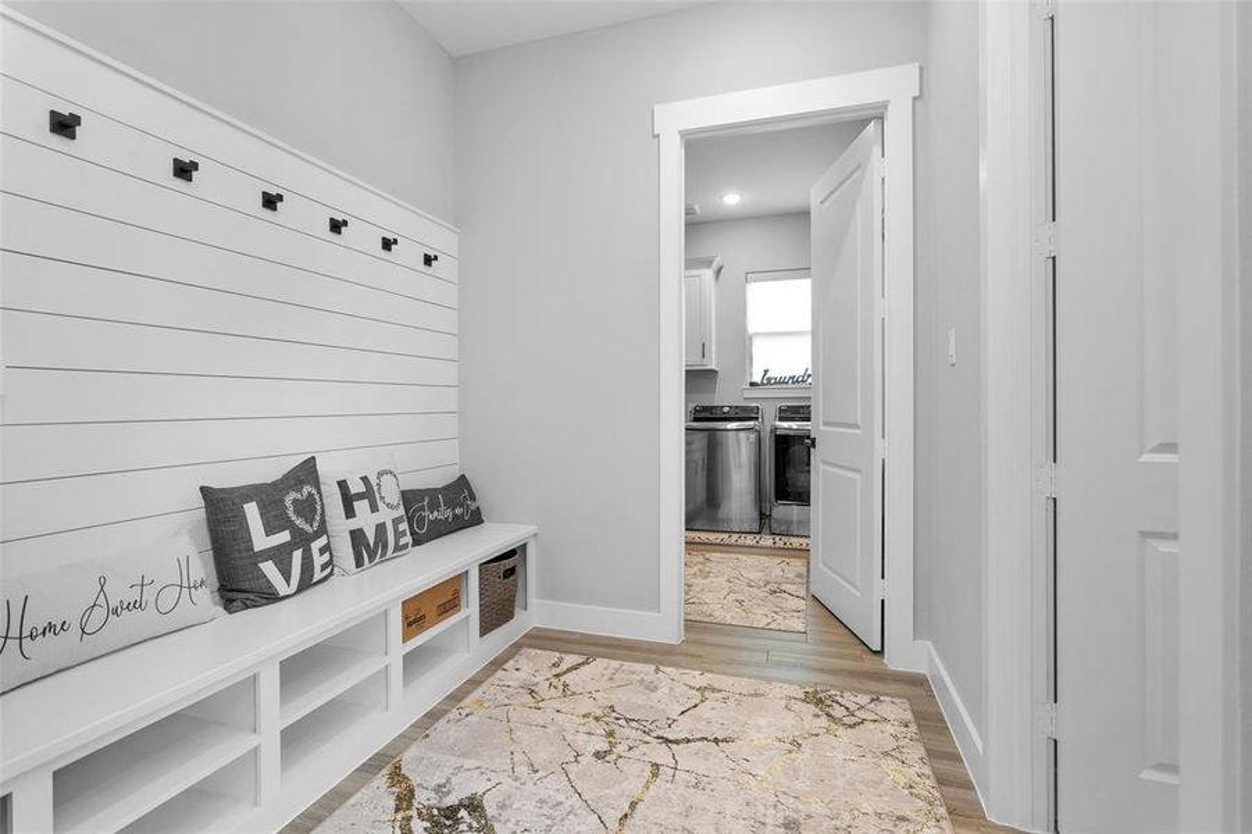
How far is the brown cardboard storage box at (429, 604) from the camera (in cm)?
218.4
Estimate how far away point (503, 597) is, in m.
2.619
